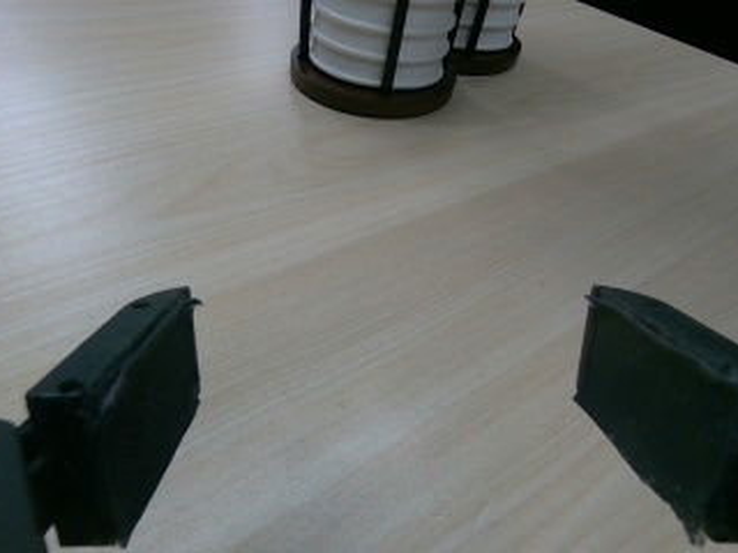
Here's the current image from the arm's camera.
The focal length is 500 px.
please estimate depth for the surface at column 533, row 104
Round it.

The depth is 34 cm.

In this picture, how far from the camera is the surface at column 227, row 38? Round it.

The camera is 35 cm from the surface at column 227, row 38.

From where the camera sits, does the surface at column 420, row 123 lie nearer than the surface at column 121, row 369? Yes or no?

No

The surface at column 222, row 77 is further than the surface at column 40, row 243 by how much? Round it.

The surface at column 222, row 77 is 12 cm farther back.

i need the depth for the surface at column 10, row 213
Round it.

The surface at column 10, row 213 sits about 20 cm away.

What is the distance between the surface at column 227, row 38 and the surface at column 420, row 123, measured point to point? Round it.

That's roughly 16 cm.

